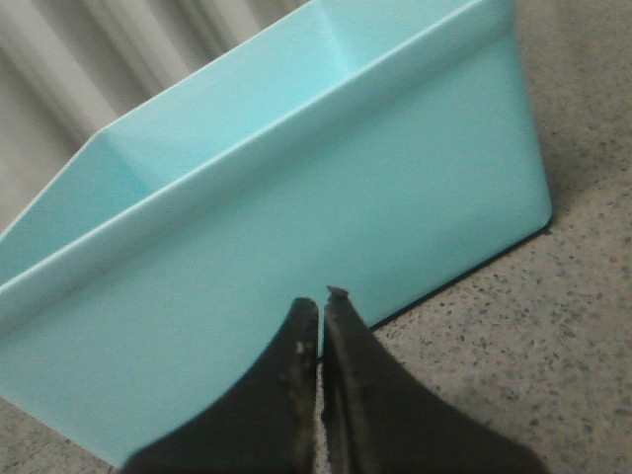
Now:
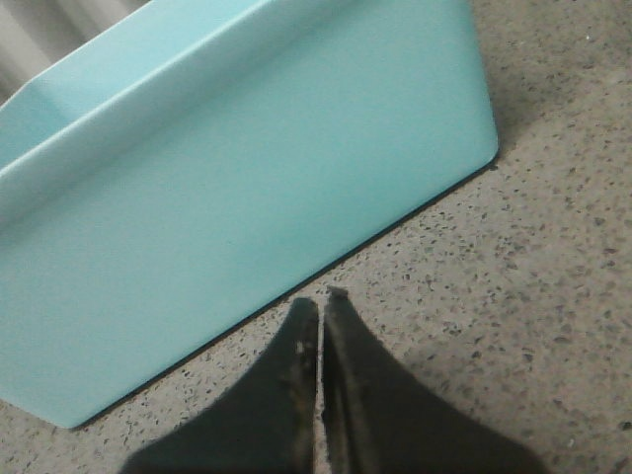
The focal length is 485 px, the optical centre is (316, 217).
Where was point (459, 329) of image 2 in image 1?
[516, 395]
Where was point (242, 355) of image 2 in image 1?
hidden
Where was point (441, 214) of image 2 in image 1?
[495, 277]
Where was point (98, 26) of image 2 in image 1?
[161, 81]
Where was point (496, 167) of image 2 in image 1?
[550, 232]
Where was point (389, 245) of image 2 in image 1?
[442, 305]
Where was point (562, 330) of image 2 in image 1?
[622, 402]
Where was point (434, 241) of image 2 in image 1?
[488, 303]
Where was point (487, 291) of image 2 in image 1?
[544, 358]
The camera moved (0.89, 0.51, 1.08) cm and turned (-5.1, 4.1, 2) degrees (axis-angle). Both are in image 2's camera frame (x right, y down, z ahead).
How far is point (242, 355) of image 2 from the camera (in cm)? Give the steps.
Same point in image 1: hidden, so can't triangulate
Estimated depth ≈ 19.7 cm
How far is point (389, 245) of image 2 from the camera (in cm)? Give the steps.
Same point in image 1: (442, 305)
Lens distortion: small
Corrected for the turn = (442, 305) rotated by (5.1, -4.1, -2) degrees = (406, 256)
Shift in x = 406 - 389 = 17 px
Pixels from centre = 406 - 316 = 90 px
Depth = (focal length × move right - pixels from centre × move ahead) / shift = (485 × 0.89 - 90 × 1.08) / 17 = (431.65 - 97.2) / 17 = 334.45 / 17 = 19.7 cm
